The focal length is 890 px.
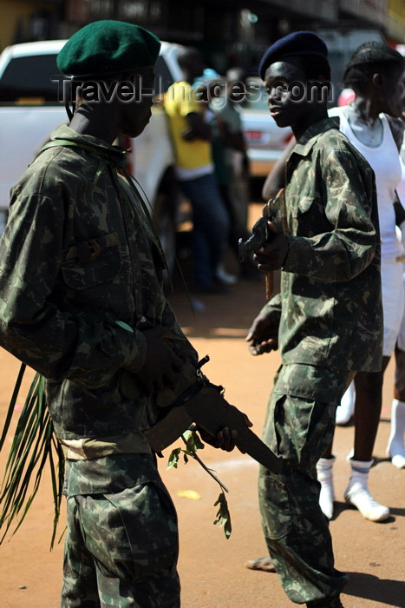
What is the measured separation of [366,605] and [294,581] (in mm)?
482

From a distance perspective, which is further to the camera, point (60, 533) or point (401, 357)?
point (401, 357)

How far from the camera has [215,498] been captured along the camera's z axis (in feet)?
14.9

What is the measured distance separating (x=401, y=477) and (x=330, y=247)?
2.28 m

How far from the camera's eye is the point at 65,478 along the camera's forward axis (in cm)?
251

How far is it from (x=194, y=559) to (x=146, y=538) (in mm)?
1722

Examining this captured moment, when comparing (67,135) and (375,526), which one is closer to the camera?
(67,135)

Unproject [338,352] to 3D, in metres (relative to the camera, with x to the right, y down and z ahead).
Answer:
(0.50, 0.18, 3.24)

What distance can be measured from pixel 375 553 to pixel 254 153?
37.3 ft

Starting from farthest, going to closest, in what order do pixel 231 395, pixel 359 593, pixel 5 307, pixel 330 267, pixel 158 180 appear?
pixel 158 180
pixel 231 395
pixel 359 593
pixel 330 267
pixel 5 307

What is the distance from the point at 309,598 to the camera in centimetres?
319

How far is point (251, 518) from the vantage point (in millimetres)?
4332

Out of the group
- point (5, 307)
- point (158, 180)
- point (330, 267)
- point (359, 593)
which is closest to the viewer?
point (5, 307)

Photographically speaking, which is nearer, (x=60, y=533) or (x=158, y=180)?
(x=60, y=533)

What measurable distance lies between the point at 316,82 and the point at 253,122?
1144cm

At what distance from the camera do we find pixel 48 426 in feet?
8.89

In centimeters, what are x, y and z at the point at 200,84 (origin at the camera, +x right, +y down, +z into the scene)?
(-2, -220, 894)

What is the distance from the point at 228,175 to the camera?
9555 mm

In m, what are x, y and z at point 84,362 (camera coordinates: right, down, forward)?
(-0.30, 0.15, 2.25)

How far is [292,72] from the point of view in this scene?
3.37 metres

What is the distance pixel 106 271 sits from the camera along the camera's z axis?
2.36 metres

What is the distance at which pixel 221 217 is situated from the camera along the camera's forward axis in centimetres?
895

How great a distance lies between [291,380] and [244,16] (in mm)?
27564
